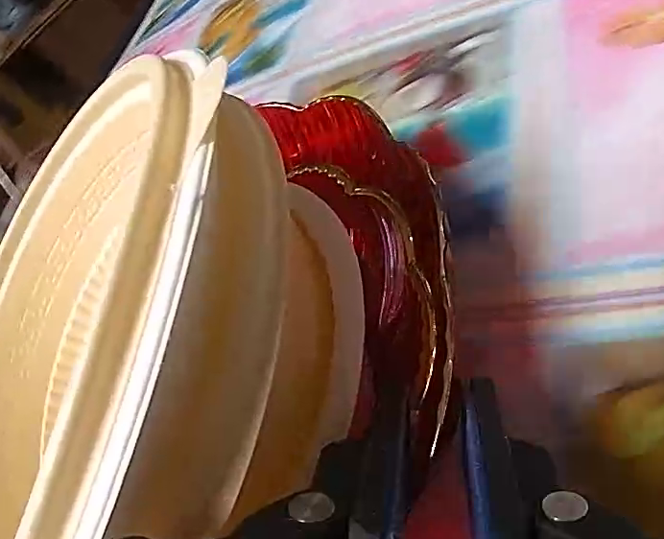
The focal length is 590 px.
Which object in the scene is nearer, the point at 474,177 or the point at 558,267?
the point at 558,267

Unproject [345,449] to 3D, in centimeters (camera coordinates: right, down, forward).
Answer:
(0.2, 3.1, 9.9)

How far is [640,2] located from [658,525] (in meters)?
0.187

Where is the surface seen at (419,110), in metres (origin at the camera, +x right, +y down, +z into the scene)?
(0.035, -0.065, 0.233)

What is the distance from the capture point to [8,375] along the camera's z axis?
0.592 feet

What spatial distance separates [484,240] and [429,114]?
7.0 cm

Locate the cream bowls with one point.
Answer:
(106, 348)

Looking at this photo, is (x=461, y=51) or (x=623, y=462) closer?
(x=623, y=462)

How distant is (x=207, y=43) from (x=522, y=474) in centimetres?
41.1

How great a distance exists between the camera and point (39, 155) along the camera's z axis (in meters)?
2.305

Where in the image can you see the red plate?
(418,252)

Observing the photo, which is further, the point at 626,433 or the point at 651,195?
the point at 651,195

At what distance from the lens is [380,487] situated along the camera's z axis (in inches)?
3.49

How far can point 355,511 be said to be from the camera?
8.3 cm

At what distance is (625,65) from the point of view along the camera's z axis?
7.10 inches

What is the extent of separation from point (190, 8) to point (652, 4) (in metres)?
0.431

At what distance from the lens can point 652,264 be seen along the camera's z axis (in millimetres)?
144

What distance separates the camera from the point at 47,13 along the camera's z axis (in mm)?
1503

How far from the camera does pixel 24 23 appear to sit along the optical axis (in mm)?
1599
